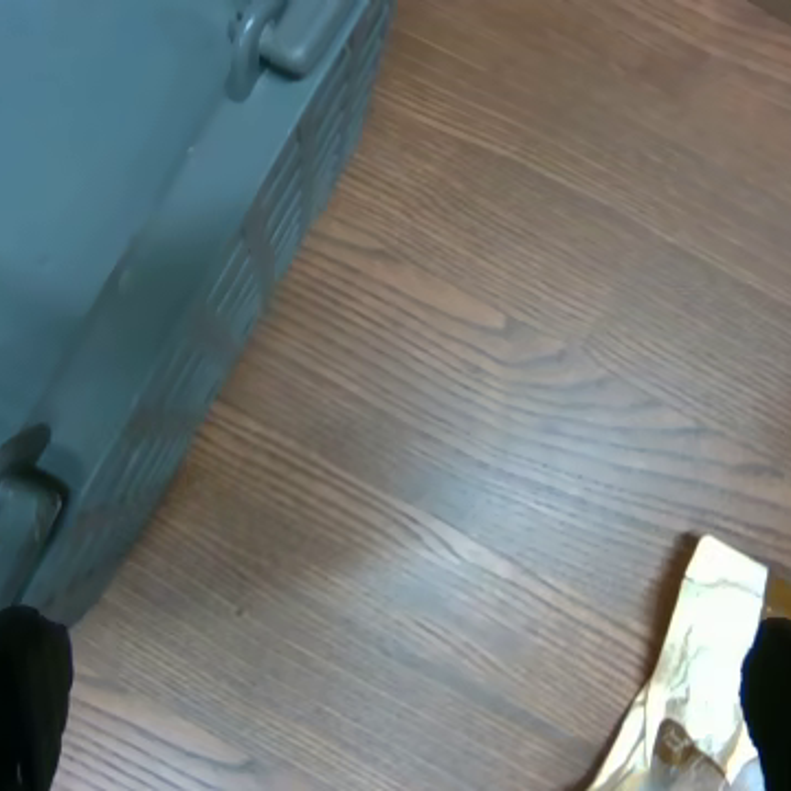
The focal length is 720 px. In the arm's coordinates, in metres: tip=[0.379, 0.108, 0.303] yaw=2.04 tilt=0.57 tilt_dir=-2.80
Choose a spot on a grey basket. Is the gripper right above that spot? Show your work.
Grey basket: at (25, 242)
Spot straight below the gripper: (354, 515)
Error right in the picture ≈ -0.187 m
Error up in the picture ≈ 0.150 m
Picture right, in the arm's axes = (cos(yaw), sin(yaw)) = (cos(2.04), sin(2.04)) = (-0.452, 0.892)
Picture up, in the arm's axes = (-sin(yaw), cos(yaw)) = (-0.892, -0.452)
Move = error right × picture right + error up × picture up = -0.187 × (-0.452, 0.892) + 0.150 × (-0.892, -0.452) = (-0.049, -0.235) m
Goal = tip + move = (0.379, 0.108) + (-0.049, -0.235) = (0.330, -0.127) m
Distance to move = √((-0.049)² + (-0.235)²) = 0.240 m
Lined up (within 0.02 m)? 0.240 ≥ 0.02, so no
